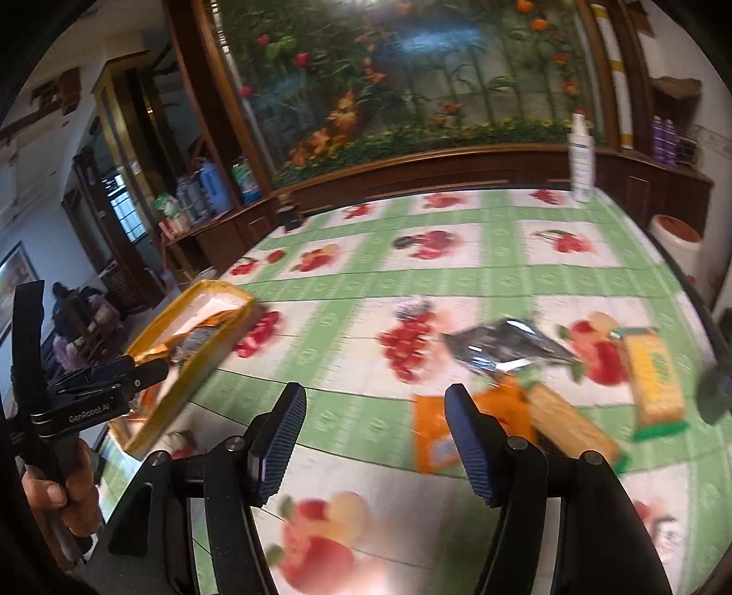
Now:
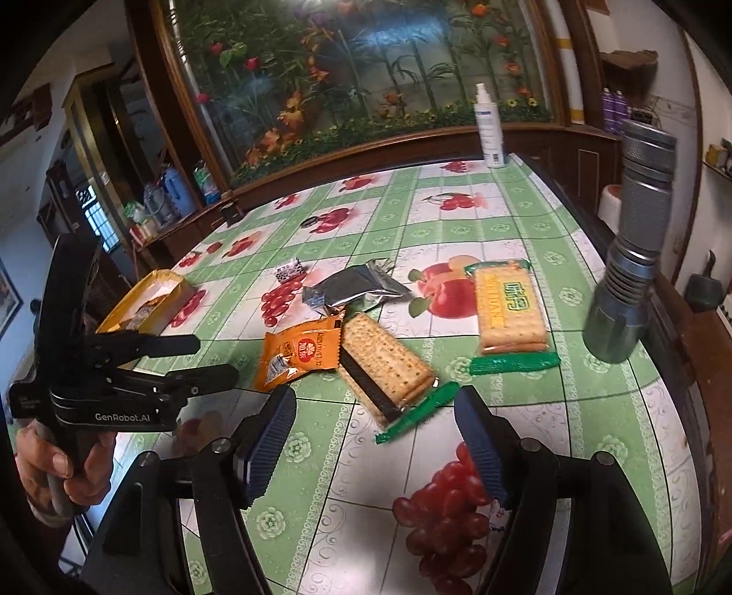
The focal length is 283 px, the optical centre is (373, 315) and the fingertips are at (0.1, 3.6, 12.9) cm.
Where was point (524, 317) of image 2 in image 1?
[668, 390]
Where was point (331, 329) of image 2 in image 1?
[521, 405]
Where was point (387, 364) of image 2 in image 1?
[583, 443]
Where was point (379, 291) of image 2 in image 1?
[550, 355]
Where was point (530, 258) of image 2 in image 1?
[653, 321]
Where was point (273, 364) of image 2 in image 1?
[445, 443]
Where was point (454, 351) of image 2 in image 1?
[617, 421]
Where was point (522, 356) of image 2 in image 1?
[668, 427]
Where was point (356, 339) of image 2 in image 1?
[545, 416]
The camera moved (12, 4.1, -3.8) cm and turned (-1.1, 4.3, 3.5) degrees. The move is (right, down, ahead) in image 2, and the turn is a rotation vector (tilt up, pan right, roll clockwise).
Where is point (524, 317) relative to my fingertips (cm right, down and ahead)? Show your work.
Match in image 1: (668, 390)
Lens distortion: too large to triangulate
Depth by eye ≈ 17.2 cm
Right of the camera ≈ 10.2 cm
Down from the camera ≈ 0.1 cm
Offset = (right, down, depth) - fingertips = (10.2, 0.1, 17.2) - (0.1, 3.6, 12.9) = (10.1, -3.5, 4.3) cm
Between the fingers? no
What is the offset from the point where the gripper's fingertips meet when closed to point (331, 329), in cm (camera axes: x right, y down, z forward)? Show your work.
Match in image 1: (521, 405)
Lens distortion: too large to triangulate
Depth by eye ≈ 21.0 cm
Right of the camera = (x - centre x) × depth / focal length = (331 - 373) × 21.0 / 283 = -3.1 cm
Down from the camera = (y - centre y) × depth / focal length = (329 - 315) × 21.0 / 283 = 1.0 cm
Offset = (right, down, depth) - fingertips = (-3.1, 1.0, 21.0) - (0.1, 3.6, 12.9) = (-3.2, -2.6, 8.1) cm
Between the fingers? no
